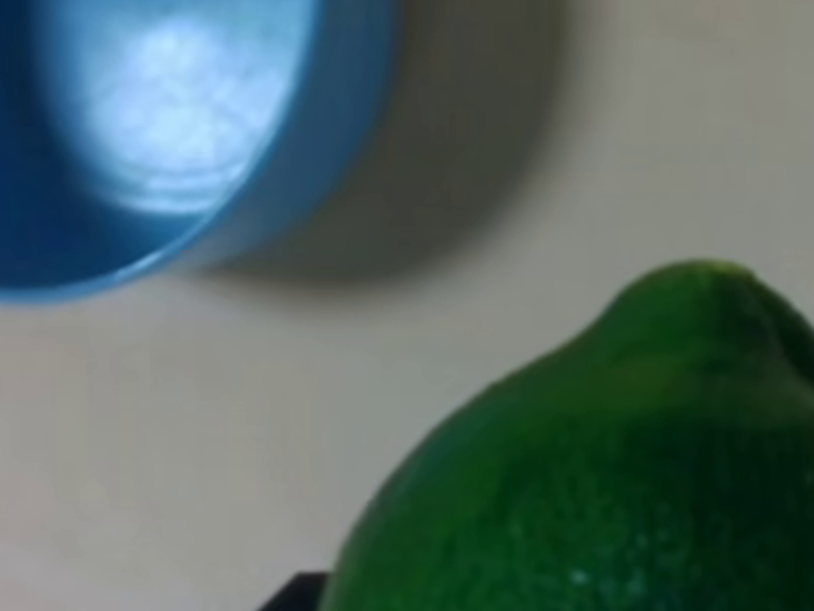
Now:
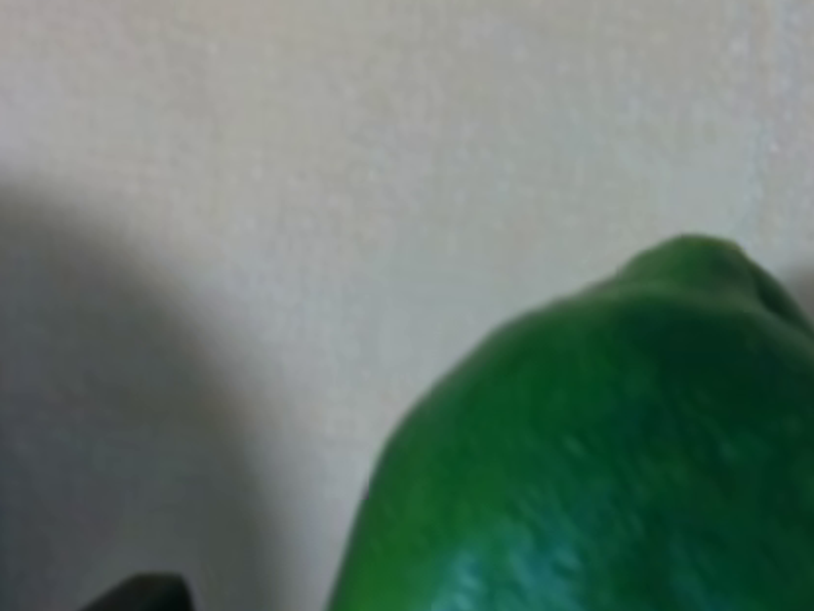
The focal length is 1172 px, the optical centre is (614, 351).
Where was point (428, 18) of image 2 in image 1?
out of view
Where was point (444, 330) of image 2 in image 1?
out of view
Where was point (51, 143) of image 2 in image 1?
out of view
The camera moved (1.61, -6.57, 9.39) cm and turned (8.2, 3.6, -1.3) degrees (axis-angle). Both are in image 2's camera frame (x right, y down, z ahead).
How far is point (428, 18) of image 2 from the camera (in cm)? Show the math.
Match in image 1: out of view, so can't triangulate
Depth ~ 15.0 cm
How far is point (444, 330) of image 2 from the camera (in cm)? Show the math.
Match in image 1: out of view, so can't triangulate
Depth ~ 14.9 cm
